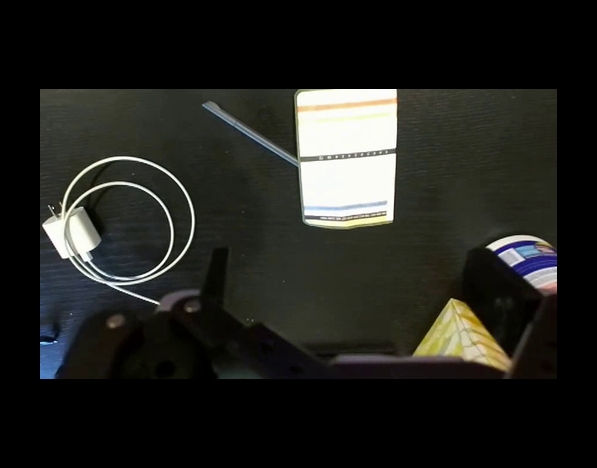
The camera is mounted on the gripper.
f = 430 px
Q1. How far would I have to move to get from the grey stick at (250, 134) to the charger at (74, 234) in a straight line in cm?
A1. About 21.4cm

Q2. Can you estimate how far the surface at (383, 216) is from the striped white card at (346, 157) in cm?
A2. About 8.5cm

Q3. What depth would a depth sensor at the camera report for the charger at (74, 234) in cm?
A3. About 44.4cm

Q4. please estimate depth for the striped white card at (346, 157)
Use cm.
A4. About 45.5cm

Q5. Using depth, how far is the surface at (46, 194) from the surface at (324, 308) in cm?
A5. About 34.7cm

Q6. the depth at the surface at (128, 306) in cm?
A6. About 52.2cm

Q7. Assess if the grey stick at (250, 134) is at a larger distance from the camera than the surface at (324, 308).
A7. No

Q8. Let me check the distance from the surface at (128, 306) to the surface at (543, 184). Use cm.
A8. About 49.9cm

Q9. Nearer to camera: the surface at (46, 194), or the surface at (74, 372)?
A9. The surface at (74, 372)

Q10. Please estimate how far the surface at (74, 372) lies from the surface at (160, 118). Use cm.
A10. About 38.0cm

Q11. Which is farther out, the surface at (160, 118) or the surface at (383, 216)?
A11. The surface at (383, 216)

